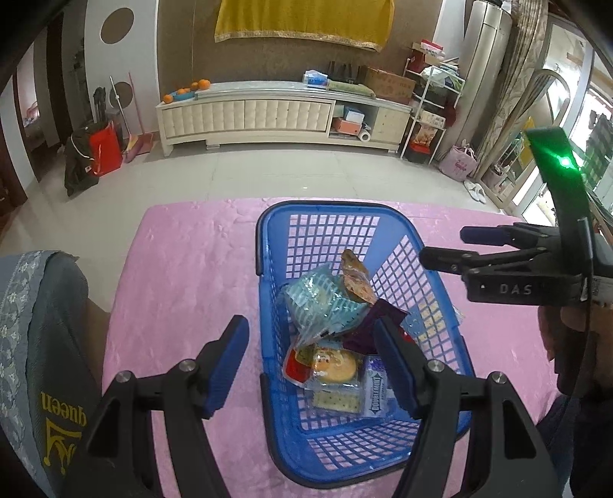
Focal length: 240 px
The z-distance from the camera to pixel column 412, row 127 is 141.9cm.
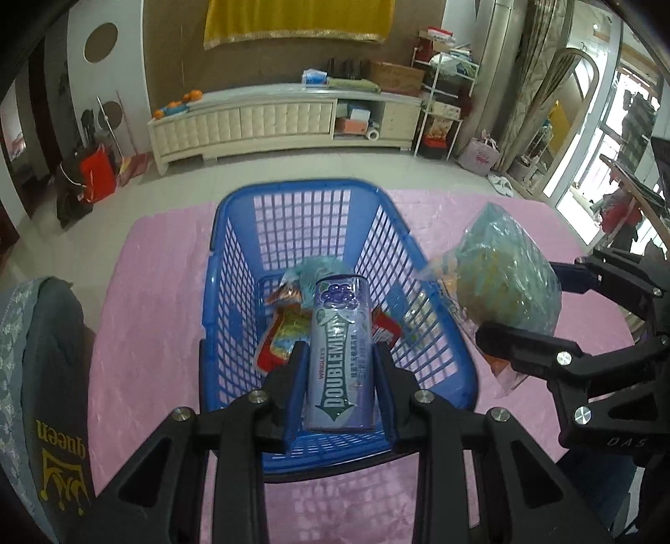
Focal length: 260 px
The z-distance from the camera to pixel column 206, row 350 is 14.5cm.
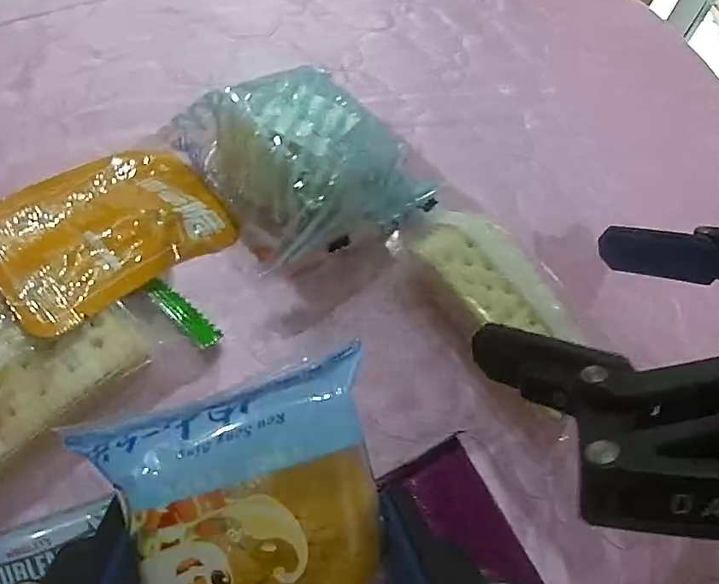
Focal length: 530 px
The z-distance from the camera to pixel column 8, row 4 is 24.5cm.
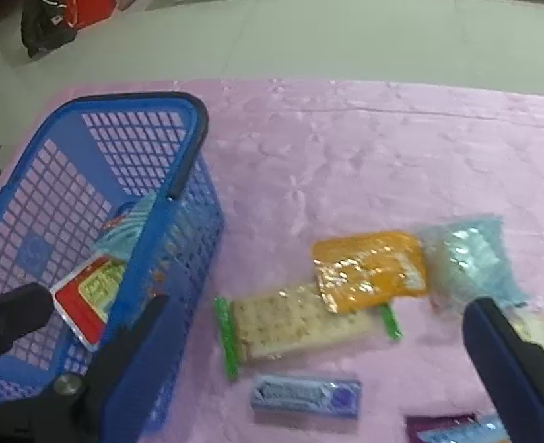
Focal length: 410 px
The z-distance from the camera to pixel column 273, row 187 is 39.2cm.
